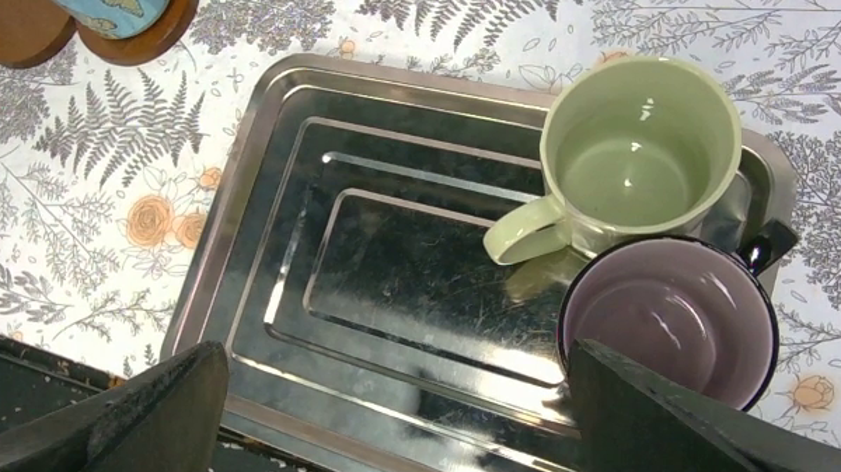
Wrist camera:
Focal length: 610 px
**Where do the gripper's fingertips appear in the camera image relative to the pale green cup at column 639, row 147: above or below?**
Below.

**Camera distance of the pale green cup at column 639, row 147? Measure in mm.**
354

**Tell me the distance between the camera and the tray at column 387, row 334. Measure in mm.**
384

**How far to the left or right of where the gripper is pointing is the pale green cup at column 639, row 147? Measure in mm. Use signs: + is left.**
-141

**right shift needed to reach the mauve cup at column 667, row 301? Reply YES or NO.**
YES.

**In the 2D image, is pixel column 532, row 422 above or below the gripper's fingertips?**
Below.

